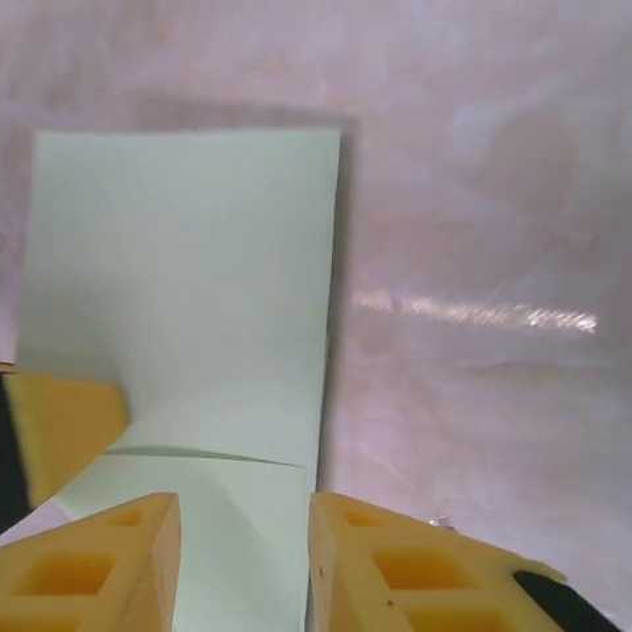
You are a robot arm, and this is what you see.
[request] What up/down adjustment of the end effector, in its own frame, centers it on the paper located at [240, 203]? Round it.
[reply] 3cm up
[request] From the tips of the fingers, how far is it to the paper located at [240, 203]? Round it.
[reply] About 11cm
